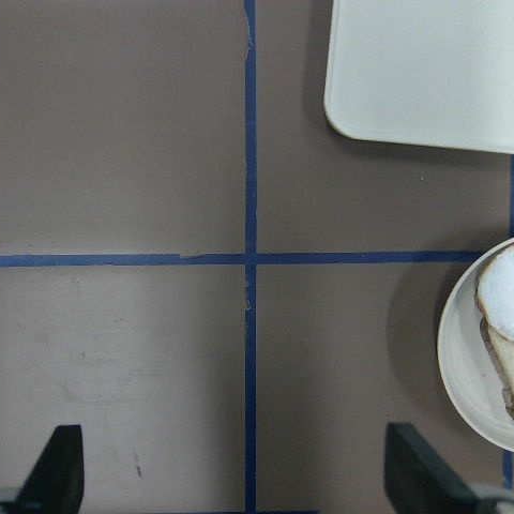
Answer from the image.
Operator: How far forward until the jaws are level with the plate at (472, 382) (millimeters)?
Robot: I'd say 282 mm.
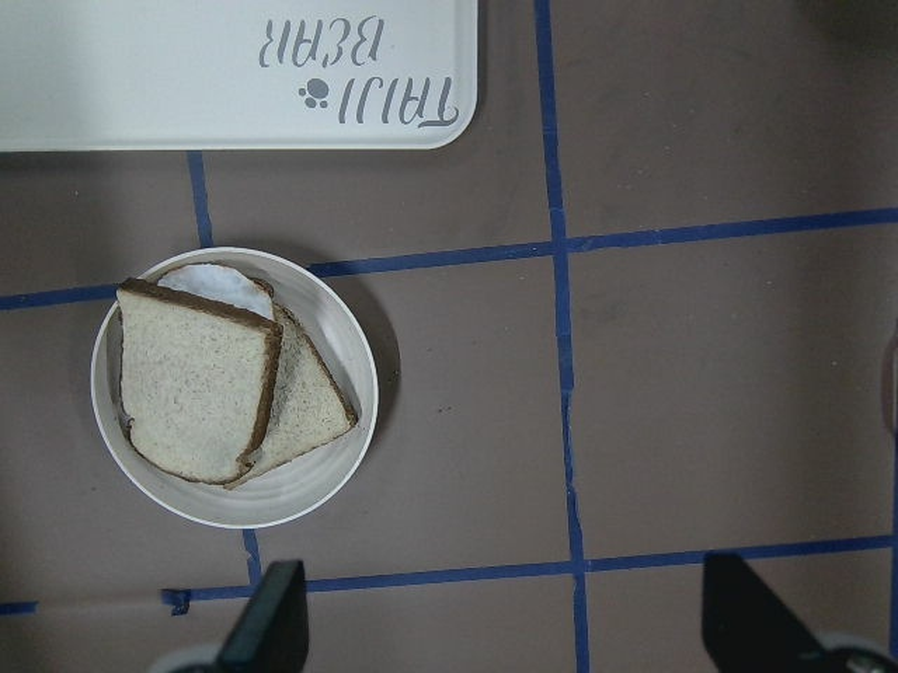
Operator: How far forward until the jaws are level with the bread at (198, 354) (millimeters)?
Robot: I'd say 270 mm.
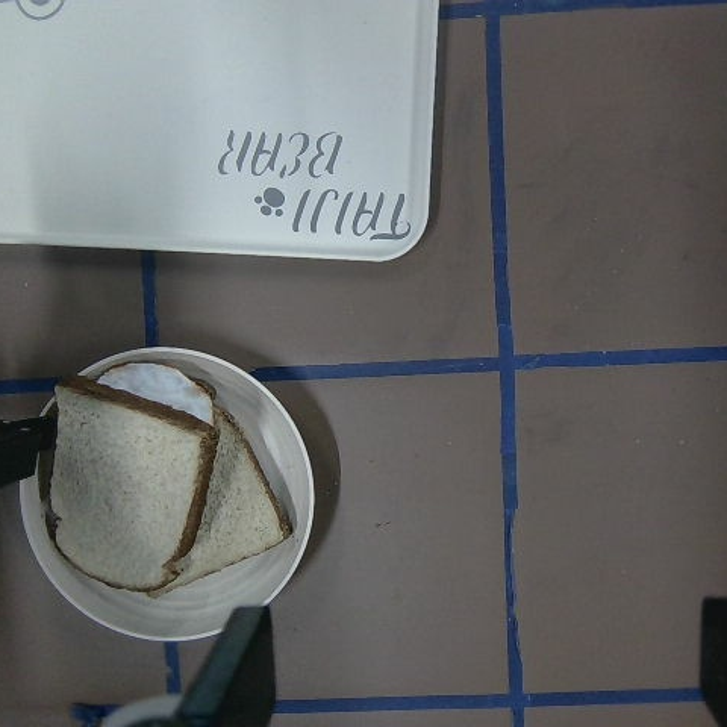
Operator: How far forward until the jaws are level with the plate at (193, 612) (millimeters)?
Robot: I'd say 312 mm.
